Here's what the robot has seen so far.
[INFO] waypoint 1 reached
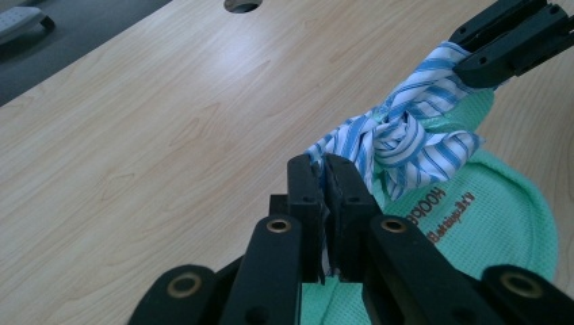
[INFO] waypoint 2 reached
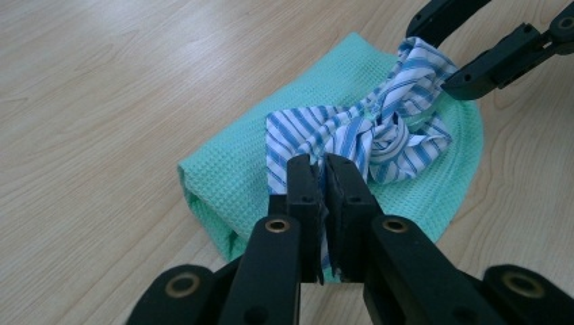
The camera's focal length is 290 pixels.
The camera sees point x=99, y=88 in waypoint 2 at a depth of 0.216 meters.
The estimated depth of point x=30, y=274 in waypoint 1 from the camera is 0.212 meters.
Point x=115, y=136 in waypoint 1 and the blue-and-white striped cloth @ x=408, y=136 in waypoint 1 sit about 0.259 meters from each other.
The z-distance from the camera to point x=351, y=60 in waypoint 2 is 0.203 meters.
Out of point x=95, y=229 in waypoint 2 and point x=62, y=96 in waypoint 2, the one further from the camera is point x=62, y=96 in waypoint 2.
